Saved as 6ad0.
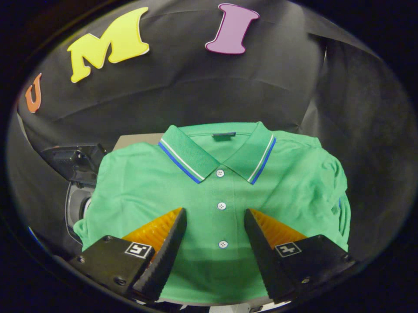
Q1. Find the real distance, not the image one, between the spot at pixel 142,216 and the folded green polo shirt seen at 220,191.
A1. 9.0 cm

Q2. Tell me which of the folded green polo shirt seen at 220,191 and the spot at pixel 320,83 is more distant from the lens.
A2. The spot at pixel 320,83

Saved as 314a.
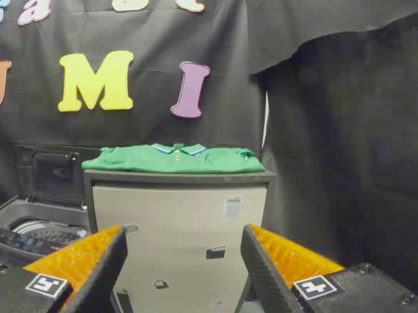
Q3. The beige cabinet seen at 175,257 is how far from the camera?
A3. 47.7 cm

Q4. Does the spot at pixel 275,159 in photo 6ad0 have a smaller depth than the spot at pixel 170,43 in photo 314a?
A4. Yes

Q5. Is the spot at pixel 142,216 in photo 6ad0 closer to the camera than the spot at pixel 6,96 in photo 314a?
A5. Yes

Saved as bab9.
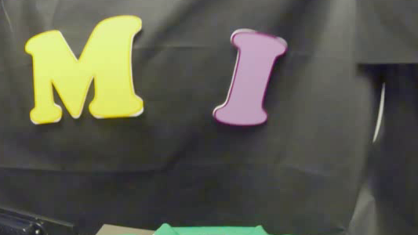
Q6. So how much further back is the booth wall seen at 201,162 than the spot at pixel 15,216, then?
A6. 33.5 cm

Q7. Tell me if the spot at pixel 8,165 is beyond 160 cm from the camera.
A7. No

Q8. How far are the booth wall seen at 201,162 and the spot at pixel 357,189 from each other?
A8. 45.5 cm

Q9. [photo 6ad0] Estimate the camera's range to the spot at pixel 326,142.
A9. 40.4 cm

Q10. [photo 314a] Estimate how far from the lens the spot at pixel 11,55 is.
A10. 72.4 cm

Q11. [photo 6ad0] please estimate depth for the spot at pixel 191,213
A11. 12.8 cm

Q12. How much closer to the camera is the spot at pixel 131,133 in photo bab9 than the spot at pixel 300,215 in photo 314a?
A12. 17.0 cm

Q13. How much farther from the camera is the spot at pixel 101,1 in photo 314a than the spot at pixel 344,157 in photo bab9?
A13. 18.0 cm

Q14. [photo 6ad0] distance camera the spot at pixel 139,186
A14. 14.9 cm

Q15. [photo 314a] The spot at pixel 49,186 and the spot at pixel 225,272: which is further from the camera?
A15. The spot at pixel 49,186

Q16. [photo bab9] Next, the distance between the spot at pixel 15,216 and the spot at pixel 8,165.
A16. 44.1 cm

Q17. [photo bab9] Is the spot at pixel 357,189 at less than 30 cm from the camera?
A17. No

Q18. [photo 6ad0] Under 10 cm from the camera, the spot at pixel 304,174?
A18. No

